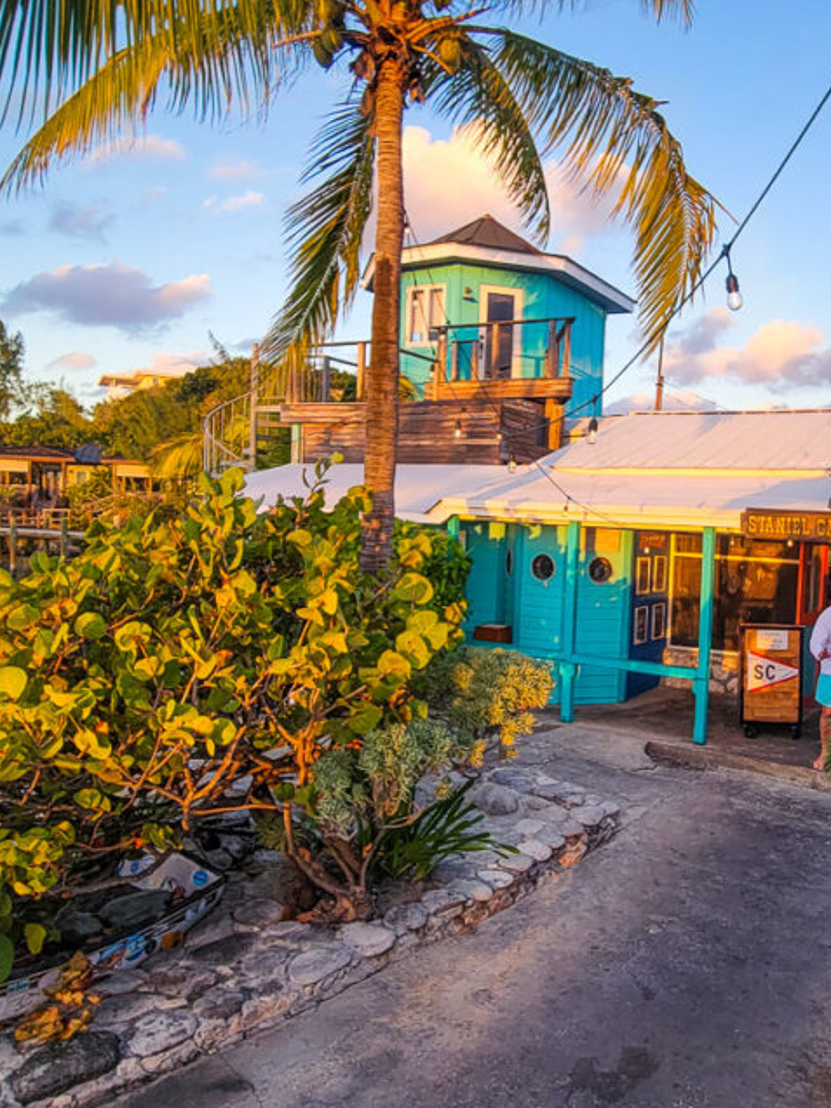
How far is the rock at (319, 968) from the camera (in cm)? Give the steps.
Opposite edges: (288, 979), (349, 950)
Actual size ≈ 32.8 cm
Size in pixels = √((349 − 288)² + (979 − 950)²) = 68 px
Focal length ≈ 850 px
Depth = focal length × actual size / size in pixels = 850 × 32.8 / 68 = 410.0 cm
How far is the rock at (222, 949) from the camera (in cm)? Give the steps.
Opposite edges: (191, 958), (255, 934)
Actual size ≈ 33.8 cm
Size in pixels = √((255 − 191)² + (958 − 934)²) = 68 px
Depth = focal length × actual size / size in pixels = 850 × 33.8 / 68 = 422.5 cm
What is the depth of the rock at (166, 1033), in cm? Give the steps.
Opposite edges: (126, 1044), (196, 1020)
Actual size ≈ 31.0 cm
Size in pixels = √((196 − 126)² + (1044 − 1020)²) = 74 px
Depth = focal length × actual size / size in pixels = 850 × 31.0 / 74 = 356.1 cm
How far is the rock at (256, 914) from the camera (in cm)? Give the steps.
Opposite edges: (233, 921), (283, 905)
Actual size ≈ 28.6 cm
Size in pixels = √((283 − 233)² + (921 − 905)²) = 52 px
Depth = focal length × actual size / size in pixels = 850 × 28.6 / 52 = 467.5 cm
